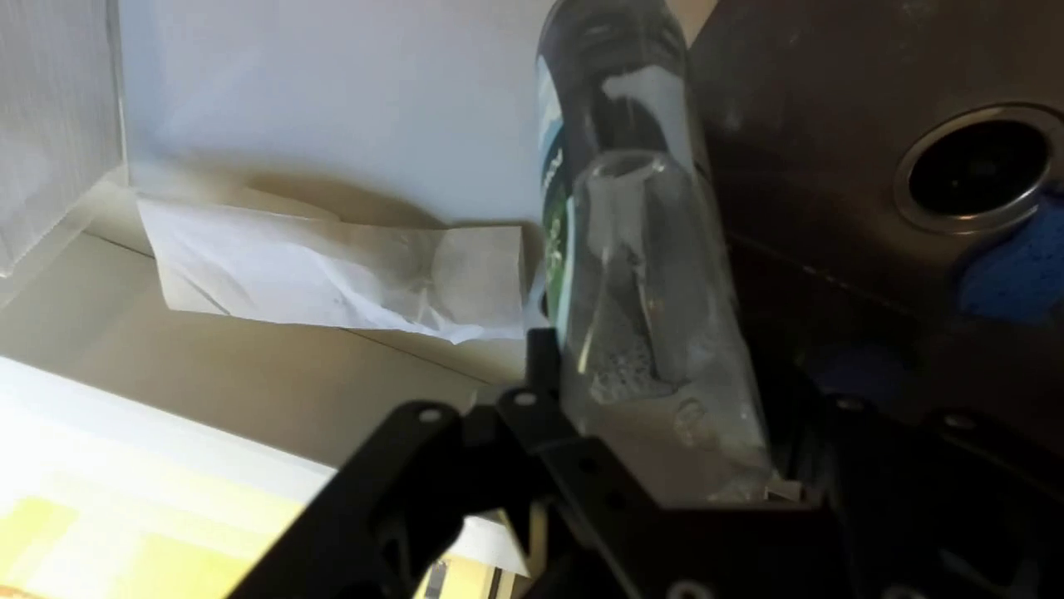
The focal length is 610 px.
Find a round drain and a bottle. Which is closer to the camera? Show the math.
Round drain: at (973, 171), depth: about 45.5 cm
Bottle: at (659, 389), depth: about 14.2 cm
Compare the depths: 14.2 < 45.5
Answer: bottle
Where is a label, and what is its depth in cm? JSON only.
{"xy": [559, 246], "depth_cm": 16.6}
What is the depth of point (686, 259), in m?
0.154
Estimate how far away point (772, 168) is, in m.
0.482
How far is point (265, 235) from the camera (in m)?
0.344
